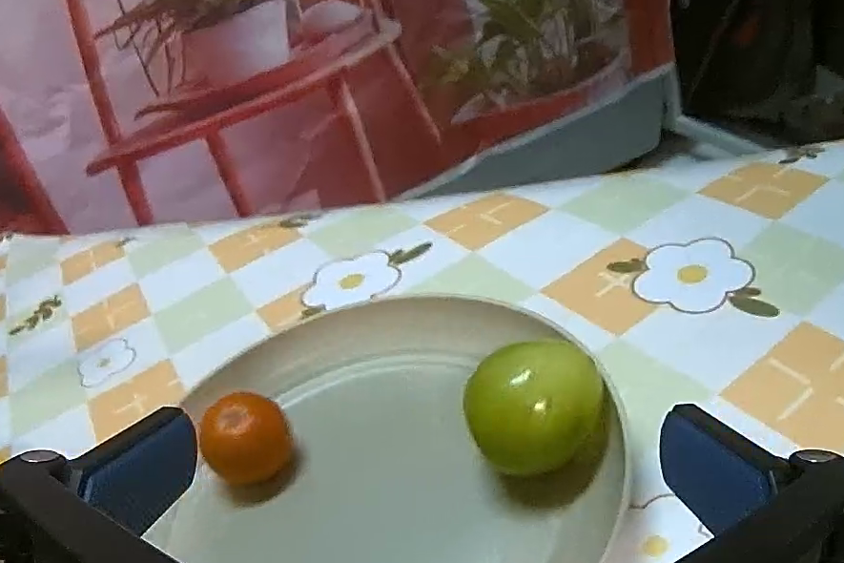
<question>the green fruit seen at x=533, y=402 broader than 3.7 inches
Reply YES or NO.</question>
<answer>NO.</answer>
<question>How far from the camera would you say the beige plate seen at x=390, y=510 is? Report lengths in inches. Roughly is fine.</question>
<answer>Its depth is about 10 inches.</answer>
